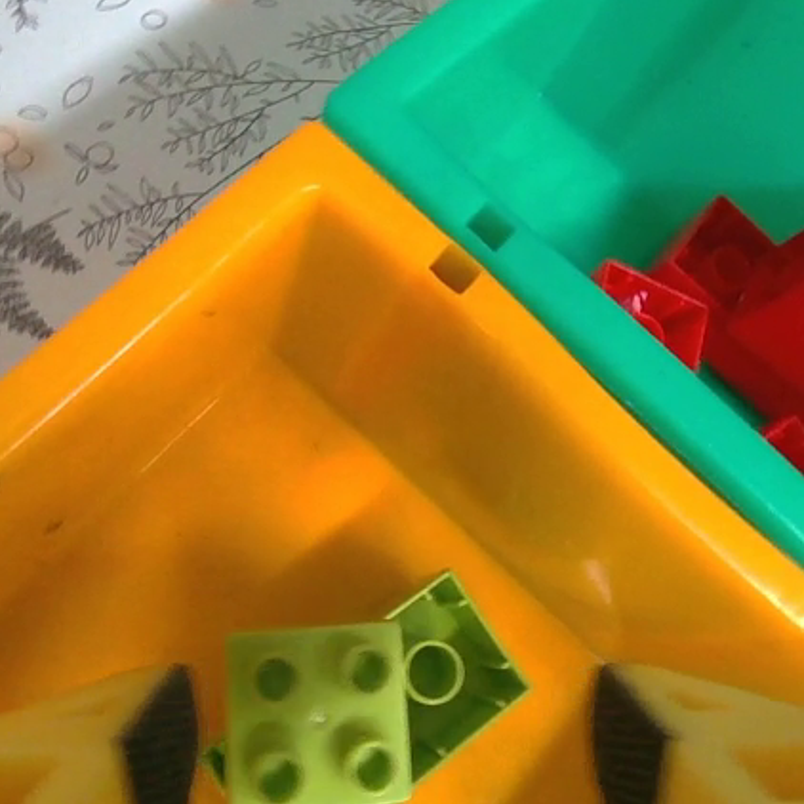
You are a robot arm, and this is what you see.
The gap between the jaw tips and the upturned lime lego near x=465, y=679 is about 7.3 centimeters.
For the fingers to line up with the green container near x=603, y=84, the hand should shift 6.1 centimeters to the right.
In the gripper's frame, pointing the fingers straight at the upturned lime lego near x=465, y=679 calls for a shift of 1.7 centimeters to the right and 4.8 centimeters down.
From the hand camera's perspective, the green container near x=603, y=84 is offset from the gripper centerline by 6.8 centimeters up.
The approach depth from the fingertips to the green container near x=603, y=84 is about 16.2 centimeters.
